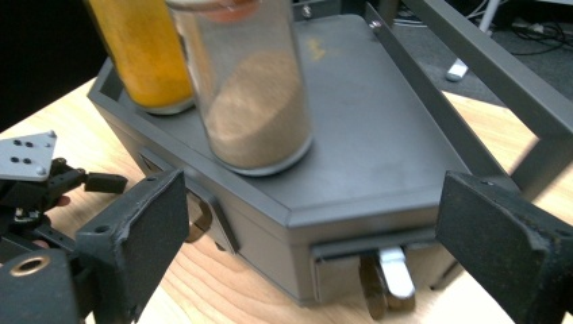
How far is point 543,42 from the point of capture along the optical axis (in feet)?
6.598

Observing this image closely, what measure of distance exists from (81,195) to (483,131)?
0.503m

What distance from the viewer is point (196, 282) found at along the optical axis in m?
0.285

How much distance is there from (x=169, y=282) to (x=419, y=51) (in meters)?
2.350

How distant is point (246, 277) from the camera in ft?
0.929

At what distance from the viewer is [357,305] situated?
25.3 centimetres

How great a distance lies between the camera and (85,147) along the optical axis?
1.425 feet

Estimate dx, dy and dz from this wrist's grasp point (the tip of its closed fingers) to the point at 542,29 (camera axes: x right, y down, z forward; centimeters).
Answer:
(182.1, -95.5, 197.3)

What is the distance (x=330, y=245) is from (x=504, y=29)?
2.789m

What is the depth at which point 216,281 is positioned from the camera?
28.3 cm

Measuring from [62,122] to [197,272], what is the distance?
381 mm

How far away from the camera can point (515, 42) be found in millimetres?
2061

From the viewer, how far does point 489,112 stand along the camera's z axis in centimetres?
38.2

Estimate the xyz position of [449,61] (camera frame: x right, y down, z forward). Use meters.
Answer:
(1.137, -0.699, 2.033)

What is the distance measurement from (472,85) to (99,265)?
2.223 meters

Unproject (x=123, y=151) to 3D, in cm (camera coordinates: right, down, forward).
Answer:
(-23.2, -1.4, 41.8)

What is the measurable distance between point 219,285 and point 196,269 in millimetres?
31

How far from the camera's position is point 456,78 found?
187.7cm

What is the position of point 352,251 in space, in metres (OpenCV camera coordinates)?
(0.034, 0.046, 0.151)
